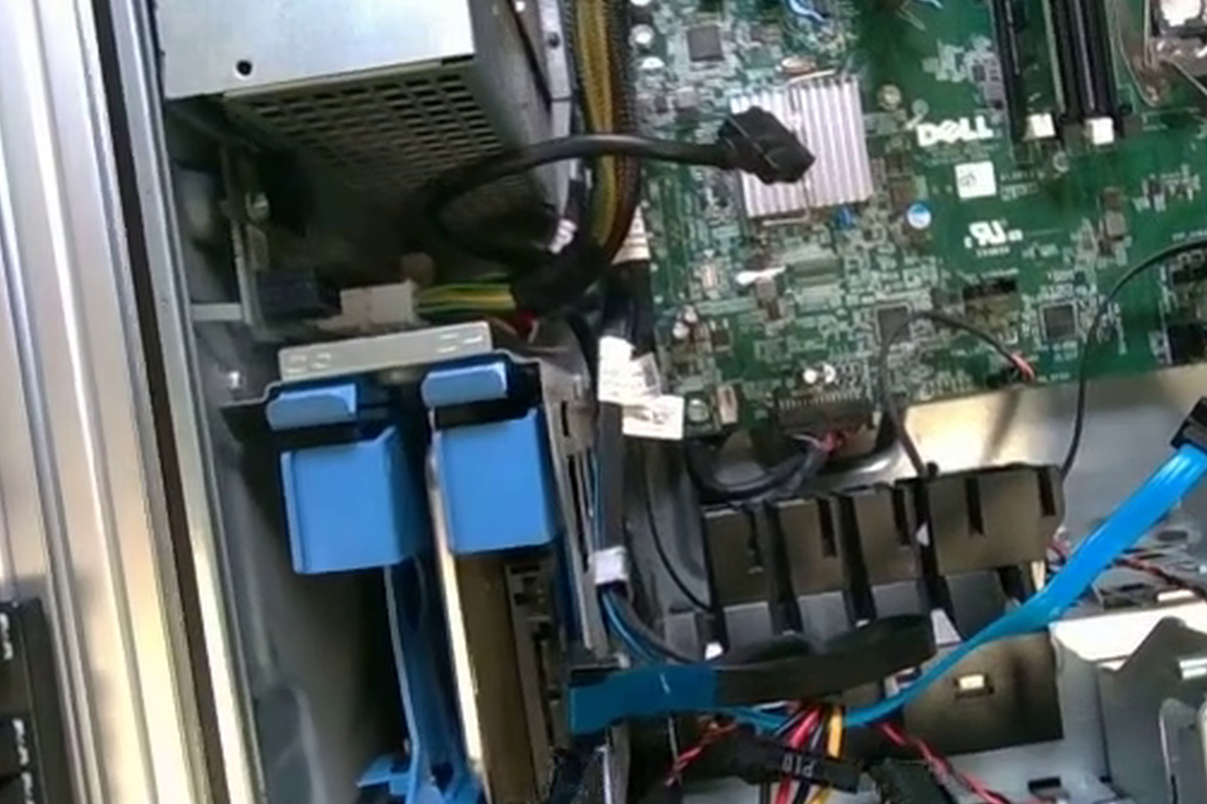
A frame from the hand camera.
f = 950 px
<question>How wide is the black plug at <764, 150>, so I know how far to open the claw in mm? Digits only.</question>
<answer>25</answer>
<question>How much is the distance from the motherboard at <1057, 61> to the black plug at <764, 150> in mm? Digits only.</question>
<answer>130</answer>
<question>Identify the one closer to the camera: the motherboard or the black plug at <764, 150>.</question>
<answer>black plug</answer>
